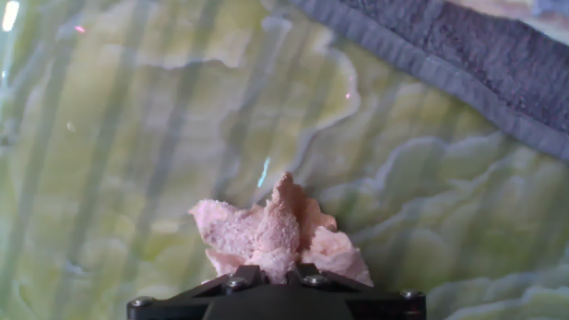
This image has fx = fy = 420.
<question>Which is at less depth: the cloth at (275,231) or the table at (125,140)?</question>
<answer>That's the cloth.</answer>
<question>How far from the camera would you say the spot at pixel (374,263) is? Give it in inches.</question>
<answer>10.5 inches.</answer>
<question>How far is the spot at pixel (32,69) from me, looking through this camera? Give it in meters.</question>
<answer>Maybe 0.263 meters.</answer>
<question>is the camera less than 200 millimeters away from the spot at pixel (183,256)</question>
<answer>No</answer>
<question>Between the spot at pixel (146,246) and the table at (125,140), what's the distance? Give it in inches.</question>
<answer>I'd say 2.8 inches.</answer>
